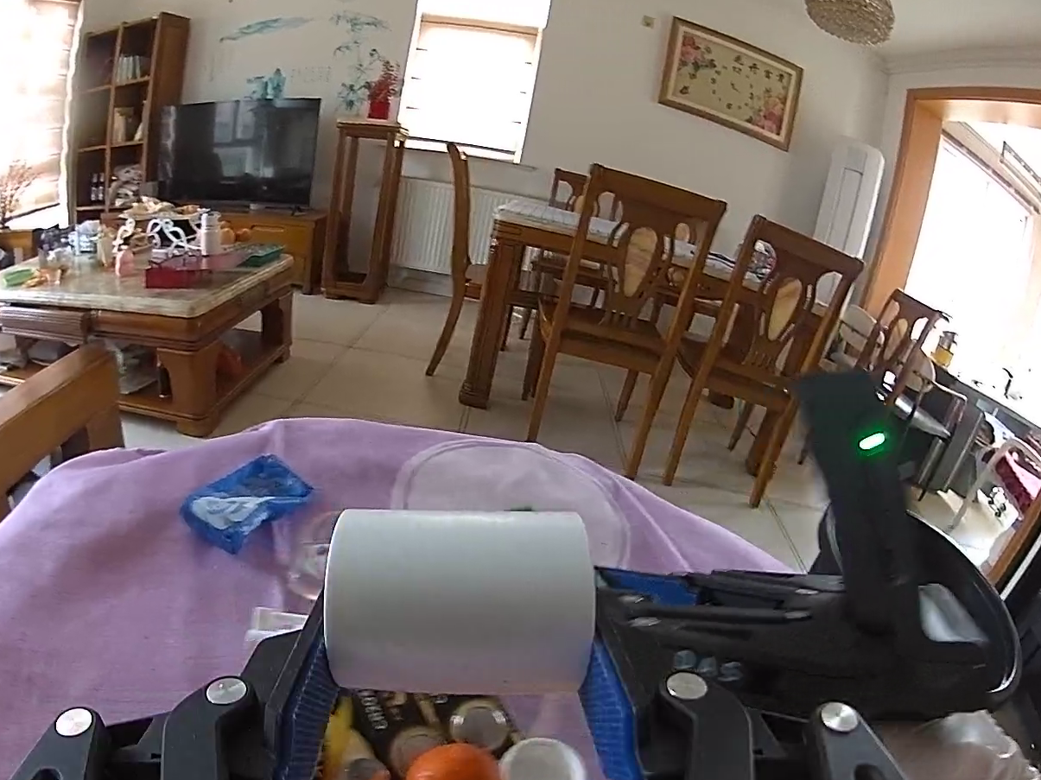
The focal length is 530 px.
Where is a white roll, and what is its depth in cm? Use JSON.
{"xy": [480, 604], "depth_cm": 9.6}
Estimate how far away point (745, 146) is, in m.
2.659
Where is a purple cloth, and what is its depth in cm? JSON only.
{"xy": [92, 599], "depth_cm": 22.5}
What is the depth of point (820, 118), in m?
2.398
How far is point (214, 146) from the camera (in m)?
2.799
